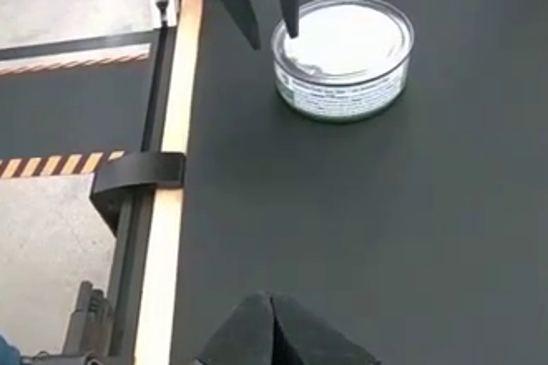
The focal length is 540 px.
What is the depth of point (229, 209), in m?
0.311
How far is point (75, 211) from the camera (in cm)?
141.5
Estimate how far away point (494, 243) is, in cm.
27.0
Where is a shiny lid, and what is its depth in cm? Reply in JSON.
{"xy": [354, 43], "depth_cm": 32.6}
